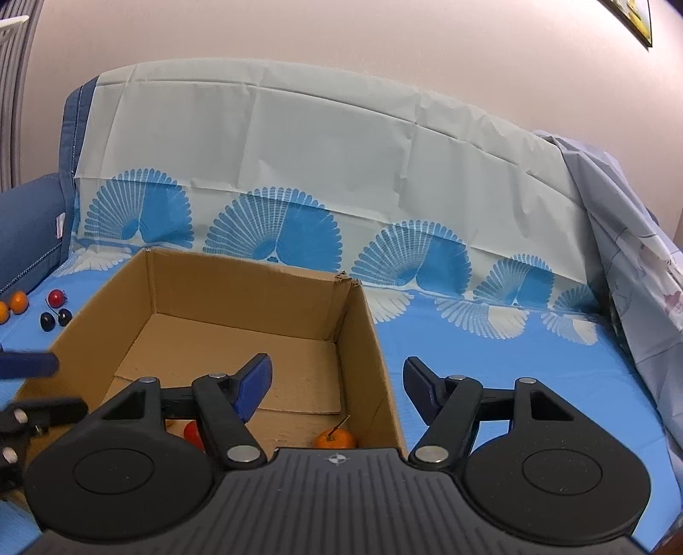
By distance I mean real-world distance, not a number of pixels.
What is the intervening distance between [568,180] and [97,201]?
3.786ft

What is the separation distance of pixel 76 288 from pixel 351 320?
1.621ft

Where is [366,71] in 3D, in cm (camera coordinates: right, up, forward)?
(7.0, 52.9, 64.9)

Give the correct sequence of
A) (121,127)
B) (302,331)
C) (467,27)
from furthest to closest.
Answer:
(467,27) → (121,127) → (302,331)

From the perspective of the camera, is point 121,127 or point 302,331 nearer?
point 302,331

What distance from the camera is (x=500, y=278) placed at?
70.9cm

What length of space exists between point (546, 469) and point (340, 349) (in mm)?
377

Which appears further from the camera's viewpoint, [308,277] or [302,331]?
[302,331]

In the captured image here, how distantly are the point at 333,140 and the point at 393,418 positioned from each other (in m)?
0.53

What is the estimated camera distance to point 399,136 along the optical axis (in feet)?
1.94

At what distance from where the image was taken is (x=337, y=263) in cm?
65.5

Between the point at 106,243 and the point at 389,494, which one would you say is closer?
the point at 389,494

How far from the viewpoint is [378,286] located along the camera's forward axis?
2.195 feet

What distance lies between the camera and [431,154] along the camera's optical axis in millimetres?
609

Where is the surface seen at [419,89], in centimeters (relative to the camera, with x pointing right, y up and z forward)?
(17.6, 42.7, 57.7)

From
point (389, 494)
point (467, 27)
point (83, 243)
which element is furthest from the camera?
point (467, 27)

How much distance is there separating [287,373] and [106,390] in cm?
22.4

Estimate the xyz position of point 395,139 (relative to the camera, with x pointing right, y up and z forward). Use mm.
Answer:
(117, 301, 592)

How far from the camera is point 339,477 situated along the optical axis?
5.1 centimetres

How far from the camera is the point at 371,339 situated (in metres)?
0.31

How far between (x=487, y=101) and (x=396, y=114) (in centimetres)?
35.1

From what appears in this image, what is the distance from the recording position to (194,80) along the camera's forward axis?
0.50 metres

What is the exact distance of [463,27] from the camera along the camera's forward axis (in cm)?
59.9
